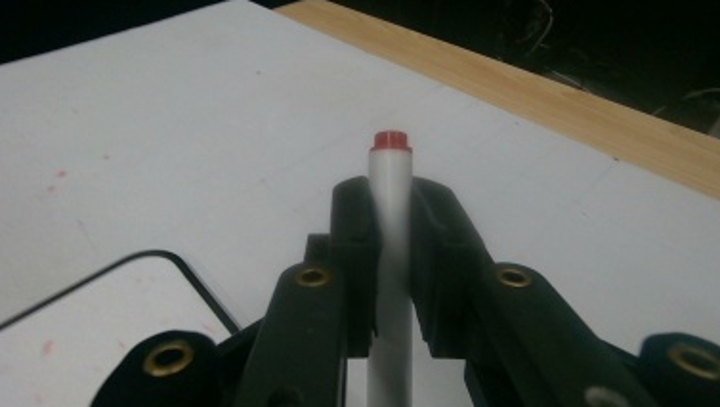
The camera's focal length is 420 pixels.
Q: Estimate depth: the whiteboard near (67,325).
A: about 15.4 centimetres
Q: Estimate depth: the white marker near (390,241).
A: about 9.5 centimetres
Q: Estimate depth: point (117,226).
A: about 19.7 centimetres
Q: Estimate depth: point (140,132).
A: about 25.5 centimetres
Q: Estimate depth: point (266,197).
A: about 21.0 centimetres
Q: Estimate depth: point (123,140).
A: about 24.9 centimetres
